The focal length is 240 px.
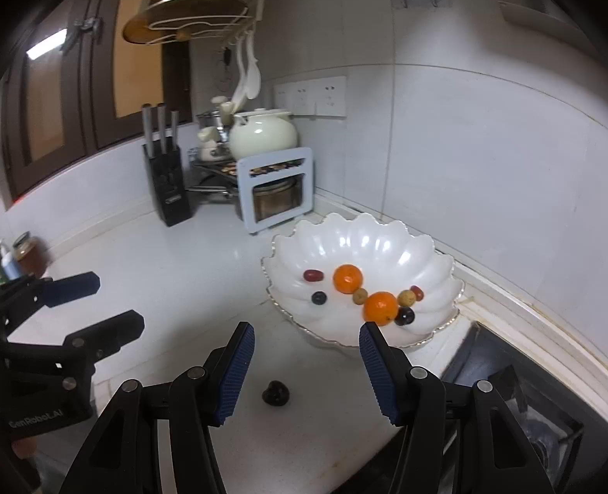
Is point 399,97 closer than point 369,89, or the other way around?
point 399,97

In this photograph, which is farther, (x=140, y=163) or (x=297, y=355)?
(x=140, y=163)

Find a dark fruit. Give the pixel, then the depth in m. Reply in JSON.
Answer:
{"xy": [276, 392], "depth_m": 0.211}

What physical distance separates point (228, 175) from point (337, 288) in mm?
341

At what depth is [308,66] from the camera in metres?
0.44

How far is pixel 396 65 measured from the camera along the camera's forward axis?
0.975 feet

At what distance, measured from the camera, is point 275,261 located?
34.0 cm

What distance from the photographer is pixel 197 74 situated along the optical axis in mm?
570

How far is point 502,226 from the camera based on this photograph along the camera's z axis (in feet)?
0.88

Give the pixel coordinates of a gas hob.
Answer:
(517,414)

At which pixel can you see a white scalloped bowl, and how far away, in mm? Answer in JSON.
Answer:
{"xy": [365, 239], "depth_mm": 421}

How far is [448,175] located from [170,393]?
0.41 meters

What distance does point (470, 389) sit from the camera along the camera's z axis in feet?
0.19

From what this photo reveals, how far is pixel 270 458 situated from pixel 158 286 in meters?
0.35

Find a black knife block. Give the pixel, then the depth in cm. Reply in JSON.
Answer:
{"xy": [167, 181], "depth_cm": 52.5}

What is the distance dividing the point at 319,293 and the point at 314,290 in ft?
0.08

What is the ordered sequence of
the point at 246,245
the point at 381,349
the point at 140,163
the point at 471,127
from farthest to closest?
the point at 140,163 → the point at 246,245 → the point at 471,127 → the point at 381,349

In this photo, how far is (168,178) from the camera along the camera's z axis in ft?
1.71

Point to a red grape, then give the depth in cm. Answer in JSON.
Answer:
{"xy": [313, 275], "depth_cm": 36.8}

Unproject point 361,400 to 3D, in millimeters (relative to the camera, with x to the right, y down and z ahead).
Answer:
(63, 167, 218)

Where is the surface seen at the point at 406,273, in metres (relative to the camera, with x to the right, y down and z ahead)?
(0.172, 0.042, 0.375)

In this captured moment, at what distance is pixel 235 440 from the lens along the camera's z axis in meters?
0.18
